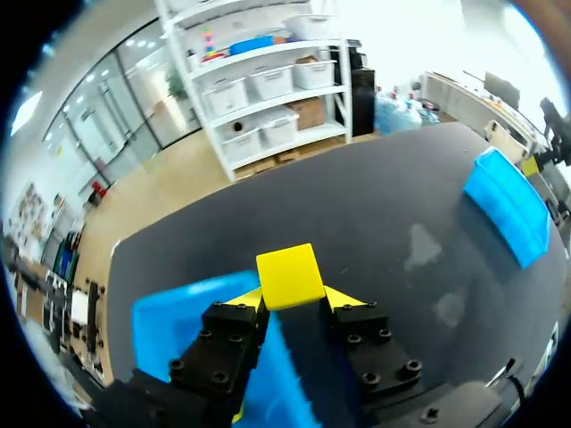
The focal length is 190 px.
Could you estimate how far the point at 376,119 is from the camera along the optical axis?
5.105 ft

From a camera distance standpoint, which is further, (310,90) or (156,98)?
(156,98)

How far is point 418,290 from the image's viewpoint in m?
0.181

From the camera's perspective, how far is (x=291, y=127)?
52.79 inches

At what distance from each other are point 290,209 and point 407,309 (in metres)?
0.216

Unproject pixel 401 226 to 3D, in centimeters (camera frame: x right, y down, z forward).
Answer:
(15.4, 1.3, 23.8)

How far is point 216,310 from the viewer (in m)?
0.077

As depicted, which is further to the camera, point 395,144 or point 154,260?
point 395,144

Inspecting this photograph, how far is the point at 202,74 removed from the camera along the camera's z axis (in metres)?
0.814

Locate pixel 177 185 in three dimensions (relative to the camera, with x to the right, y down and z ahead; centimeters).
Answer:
(-123.8, -34.8, 169.1)

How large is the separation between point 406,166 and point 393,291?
24.5cm

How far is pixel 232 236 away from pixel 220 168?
1.639 meters

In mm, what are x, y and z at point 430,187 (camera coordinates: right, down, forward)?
(246, -54, 271)

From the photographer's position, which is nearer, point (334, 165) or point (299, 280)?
point (299, 280)

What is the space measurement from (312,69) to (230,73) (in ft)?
2.356

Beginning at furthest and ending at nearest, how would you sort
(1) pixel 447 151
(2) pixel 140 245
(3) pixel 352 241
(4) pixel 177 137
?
(4) pixel 177 137
(1) pixel 447 151
(2) pixel 140 245
(3) pixel 352 241

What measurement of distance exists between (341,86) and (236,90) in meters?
0.785

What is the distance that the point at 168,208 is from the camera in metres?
1.496

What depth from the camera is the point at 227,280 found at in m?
0.155

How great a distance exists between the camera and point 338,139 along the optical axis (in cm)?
164.3

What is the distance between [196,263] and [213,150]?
208.1 centimetres

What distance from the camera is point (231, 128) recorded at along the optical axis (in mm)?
1181

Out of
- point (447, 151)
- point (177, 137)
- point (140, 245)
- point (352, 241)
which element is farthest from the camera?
point (177, 137)
